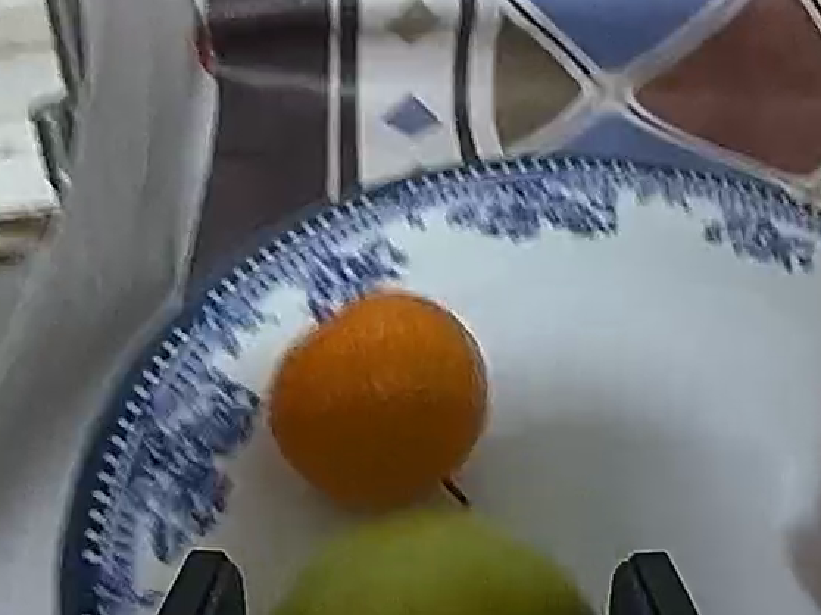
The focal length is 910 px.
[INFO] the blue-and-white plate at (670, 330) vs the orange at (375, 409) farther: blue-and-white plate
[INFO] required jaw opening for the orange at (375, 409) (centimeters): 4
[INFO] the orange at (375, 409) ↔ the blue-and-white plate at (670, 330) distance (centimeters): 9
